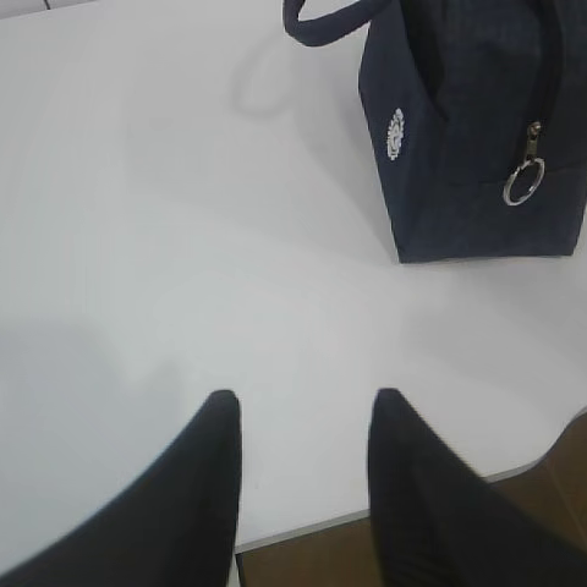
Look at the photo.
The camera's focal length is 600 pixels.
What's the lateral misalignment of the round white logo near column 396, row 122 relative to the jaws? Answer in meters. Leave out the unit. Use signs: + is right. +0.066
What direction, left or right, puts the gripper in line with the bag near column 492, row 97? right
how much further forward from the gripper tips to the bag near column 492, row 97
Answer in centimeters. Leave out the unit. 22.1
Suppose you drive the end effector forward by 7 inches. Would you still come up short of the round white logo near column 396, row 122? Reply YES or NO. YES
